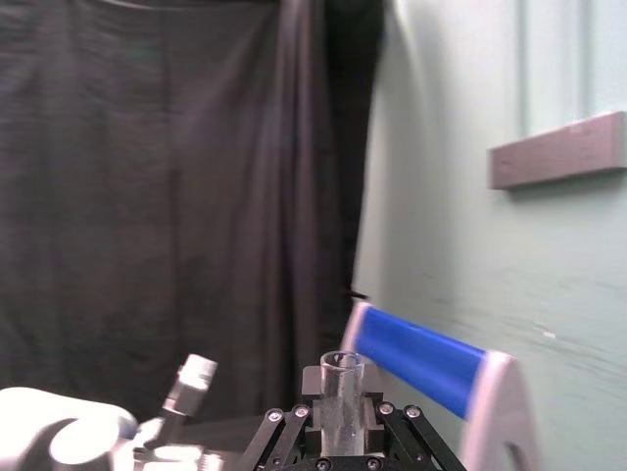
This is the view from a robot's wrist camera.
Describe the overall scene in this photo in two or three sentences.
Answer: A black gripper at the bottom of the view holds a clear, open-topped cylinder. Behind it, a dark curtain hangs on the left, and a pale greenish wall with a brownish bar on it is on the right. A blue and white object stands near the wall, and part of some white equipment shows at the lower left.
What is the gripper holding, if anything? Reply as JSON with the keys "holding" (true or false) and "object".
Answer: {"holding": true, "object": "clear open-topped tube"}
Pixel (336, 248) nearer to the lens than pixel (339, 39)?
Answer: Yep
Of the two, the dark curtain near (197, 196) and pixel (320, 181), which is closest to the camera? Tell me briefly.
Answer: Pixel (320, 181), I think.
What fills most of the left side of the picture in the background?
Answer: A dark curtain
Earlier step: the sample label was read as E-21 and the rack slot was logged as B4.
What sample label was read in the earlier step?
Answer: The sample label was read as E-21.
